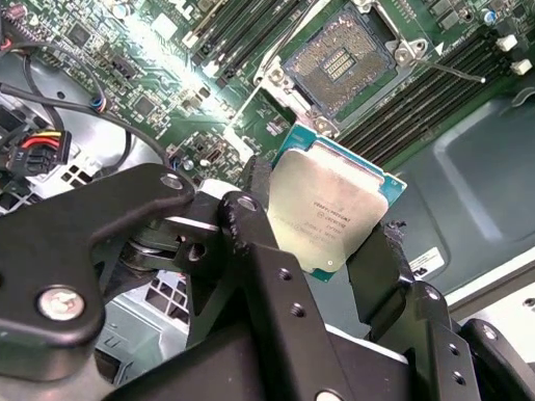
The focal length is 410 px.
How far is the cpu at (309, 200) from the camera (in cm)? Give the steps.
Real size ≈ 4.2 cm
Edge pixels: (270, 177), (369, 235)
Apparent size = √((369 − 270)² + (235 − 177)²) = 115 px
Distance = focal length × real size ÷ apparent size = 410 × 4.2 ÷ 115 = 15.0 cm
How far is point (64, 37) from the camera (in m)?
0.270
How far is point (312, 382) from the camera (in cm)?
6.5
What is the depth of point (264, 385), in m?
0.069
